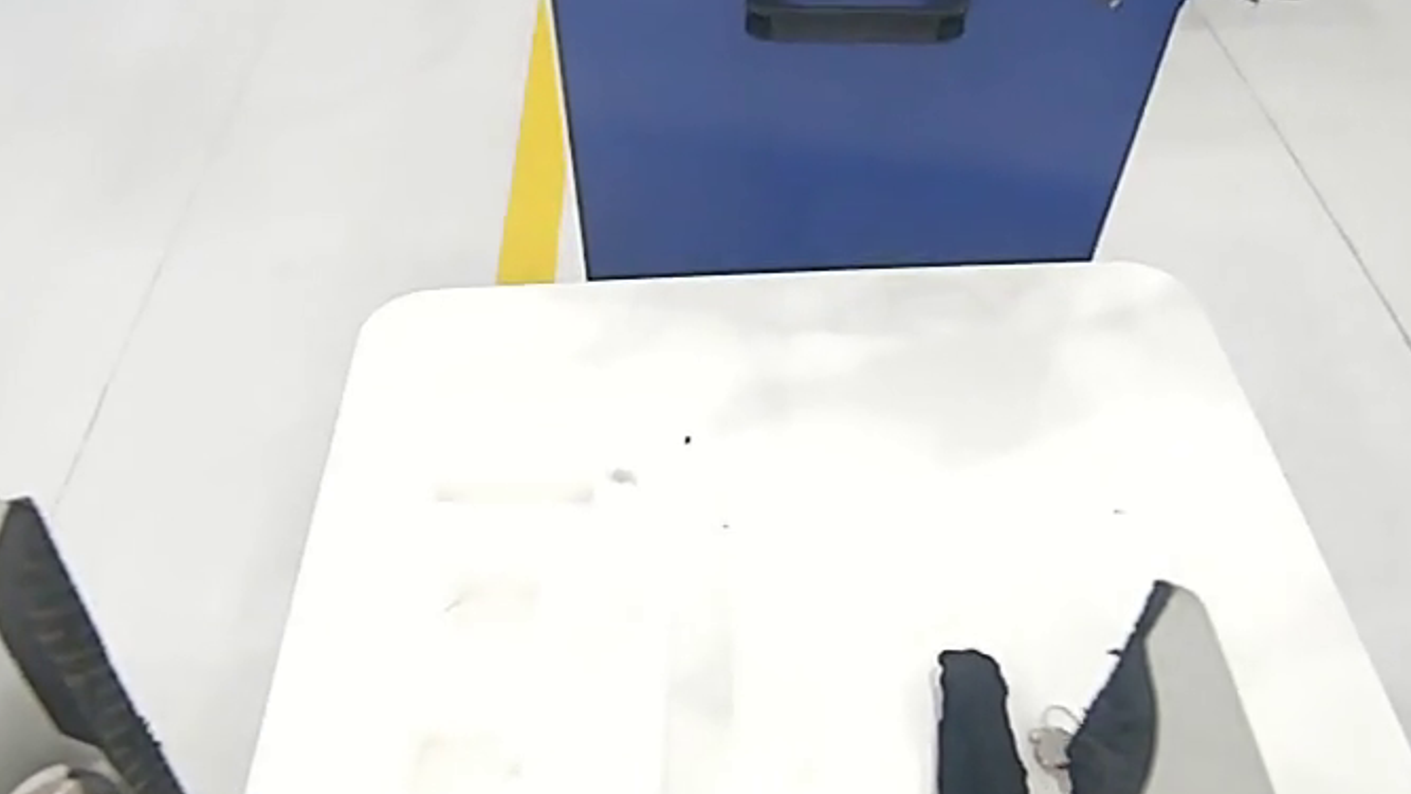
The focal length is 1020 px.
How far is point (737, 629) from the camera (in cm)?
56.9
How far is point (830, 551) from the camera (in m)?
0.599
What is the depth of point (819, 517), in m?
0.613
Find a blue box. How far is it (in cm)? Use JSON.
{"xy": [840, 43], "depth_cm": 66.9}
